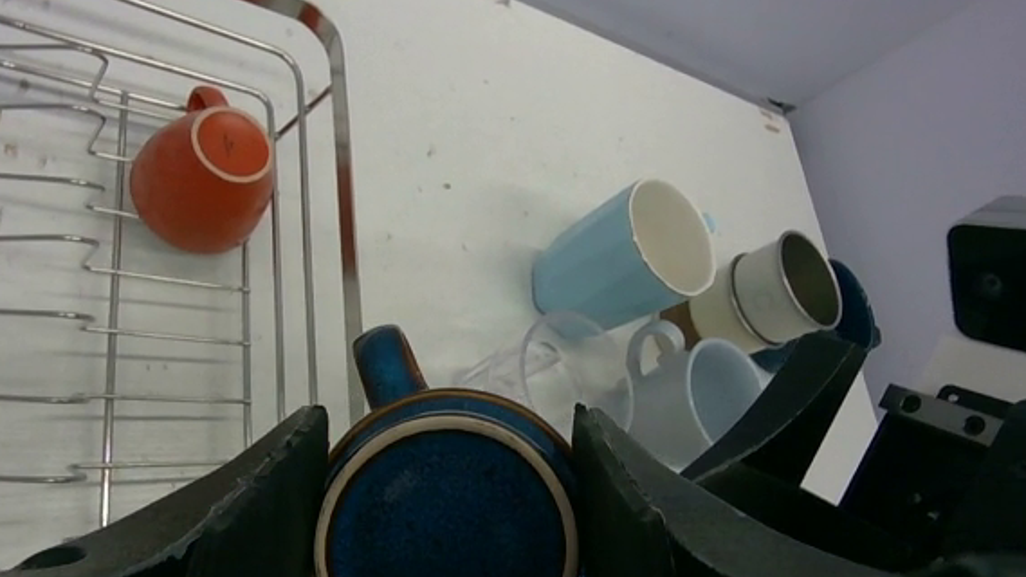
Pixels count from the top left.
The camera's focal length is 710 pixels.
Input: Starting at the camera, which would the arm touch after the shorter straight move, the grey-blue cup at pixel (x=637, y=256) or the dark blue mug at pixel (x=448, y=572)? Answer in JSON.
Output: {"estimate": "the dark blue mug"}
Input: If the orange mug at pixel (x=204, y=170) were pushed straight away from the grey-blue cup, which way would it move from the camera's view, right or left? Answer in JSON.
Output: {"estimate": "left"}
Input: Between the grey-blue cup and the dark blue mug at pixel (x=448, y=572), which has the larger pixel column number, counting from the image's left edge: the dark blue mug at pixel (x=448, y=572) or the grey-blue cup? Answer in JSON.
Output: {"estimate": "the grey-blue cup"}
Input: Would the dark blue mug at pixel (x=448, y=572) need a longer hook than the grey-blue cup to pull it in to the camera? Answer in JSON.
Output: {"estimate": "no"}
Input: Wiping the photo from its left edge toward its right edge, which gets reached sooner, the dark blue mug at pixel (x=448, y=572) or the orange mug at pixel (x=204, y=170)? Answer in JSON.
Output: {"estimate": "the orange mug"}
